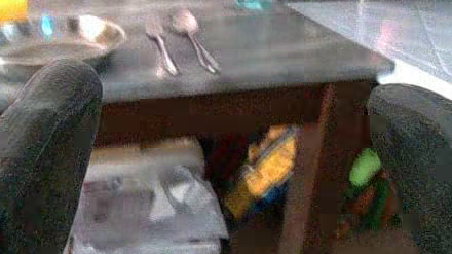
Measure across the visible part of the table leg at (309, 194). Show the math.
Physical span: about 8.0 cm
Opposite edges: (289, 191), (342, 201)
Span in pixels = sqrt((342 - 289)^2 + (201 - 191)^2) = 54 px
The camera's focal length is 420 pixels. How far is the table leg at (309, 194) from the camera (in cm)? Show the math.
Depth = focal length * physical span / span in pixels = 420 * 8.0 / 54 = 62.2 cm
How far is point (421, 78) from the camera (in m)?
0.51
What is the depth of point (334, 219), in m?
0.65
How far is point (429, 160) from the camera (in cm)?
7.9
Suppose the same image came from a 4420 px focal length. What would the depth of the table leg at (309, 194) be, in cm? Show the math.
Depth = focal length * physical span / span in pixels = 4420 * 8.0 / 54 = 654.8 cm
